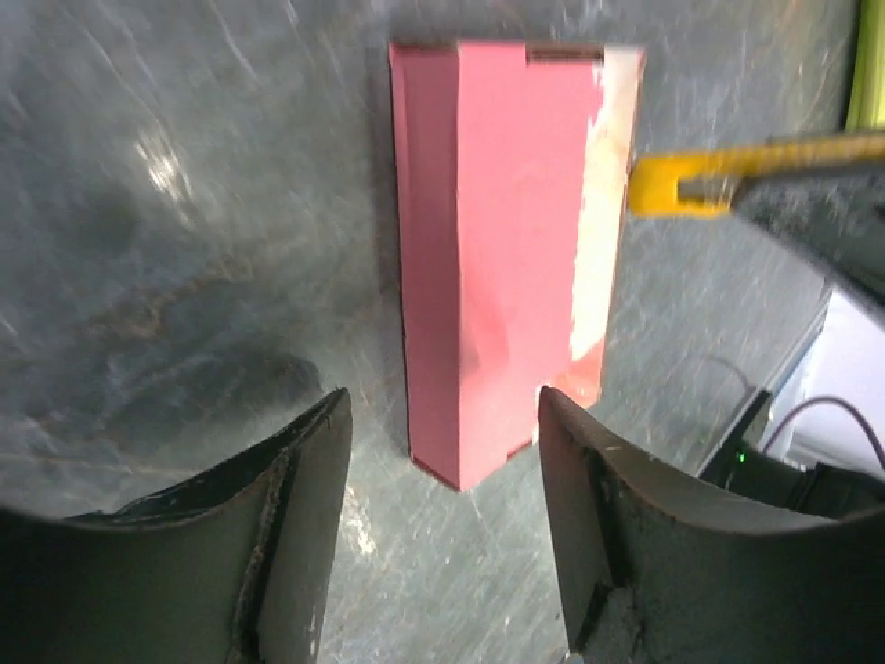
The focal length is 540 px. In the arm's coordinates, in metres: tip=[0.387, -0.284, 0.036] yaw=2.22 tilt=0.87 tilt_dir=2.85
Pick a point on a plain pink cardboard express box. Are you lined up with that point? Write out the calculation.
Plain pink cardboard express box: pixel (515, 132)
Spot straight below the gripper: (382, 372)
Offset right in the picture ≈ 0.023 m
Offset up in the picture ≈ 0.070 m
Picture right, in the arm's axes = (cos(yaw), sin(yaw)) = (cos(2.22), sin(2.22)) = (-0.605, 0.797)
Picture up, in the arm's axes = (-sin(yaw), cos(yaw)) = (-0.797, -0.605)
Move = offset right × picture right + offset up × picture up = 0.023 × (-0.605, 0.797) + 0.070 × (-0.797, -0.605) = (-0.070, -0.024) m
New position = tip + move = (0.387, -0.284) + (-0.070, -0.024) = (0.317, -0.308) m
Length of the move = √((-0.070)² + (-0.024)²) = 0.074 m
Lined up (within 0.02 m)? 0.074 ≥ 0.02, so no
